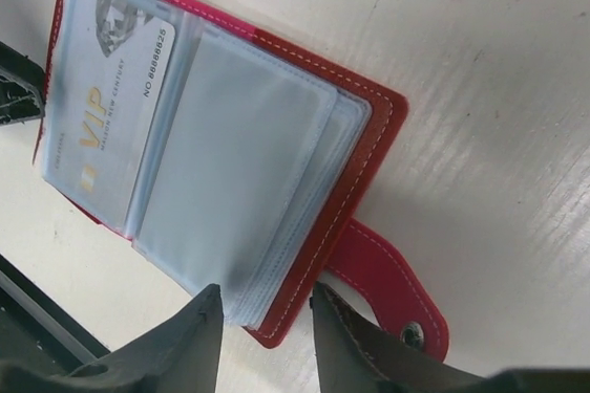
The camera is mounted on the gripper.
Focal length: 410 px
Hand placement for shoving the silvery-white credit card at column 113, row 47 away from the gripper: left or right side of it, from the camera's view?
Right.
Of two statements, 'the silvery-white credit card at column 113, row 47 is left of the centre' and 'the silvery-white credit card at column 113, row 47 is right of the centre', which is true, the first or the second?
The first.
